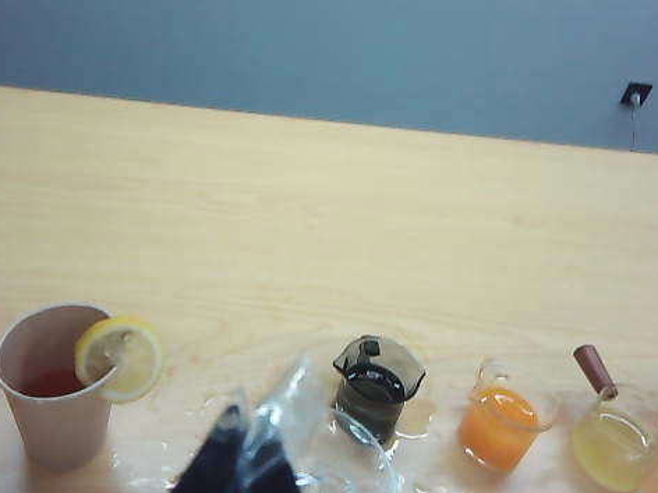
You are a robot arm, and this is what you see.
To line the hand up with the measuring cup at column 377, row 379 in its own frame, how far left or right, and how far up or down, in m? 0.057m to the right; 0.273m down
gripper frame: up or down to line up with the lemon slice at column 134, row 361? down
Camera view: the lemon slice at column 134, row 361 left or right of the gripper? left
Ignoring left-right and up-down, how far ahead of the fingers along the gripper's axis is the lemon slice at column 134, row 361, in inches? approximately 8.6in
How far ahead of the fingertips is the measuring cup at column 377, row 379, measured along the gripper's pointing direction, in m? approximately 0.270m
